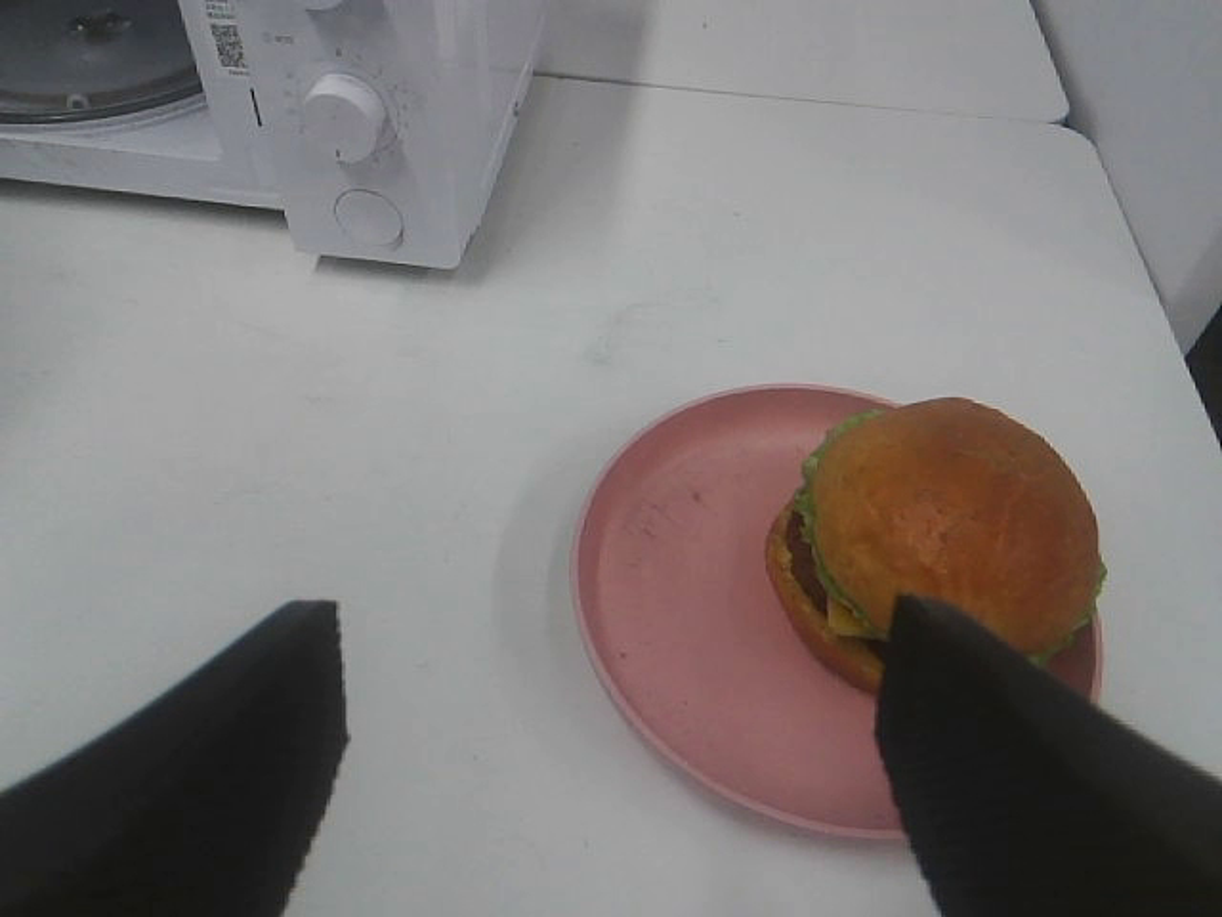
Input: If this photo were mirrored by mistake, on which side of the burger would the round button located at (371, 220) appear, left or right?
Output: right
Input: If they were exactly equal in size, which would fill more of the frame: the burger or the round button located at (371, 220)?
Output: the burger
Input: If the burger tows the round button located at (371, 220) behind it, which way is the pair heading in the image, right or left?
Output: right
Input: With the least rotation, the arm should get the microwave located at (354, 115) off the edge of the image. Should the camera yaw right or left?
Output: right
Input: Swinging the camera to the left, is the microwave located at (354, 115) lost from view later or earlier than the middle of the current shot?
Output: later
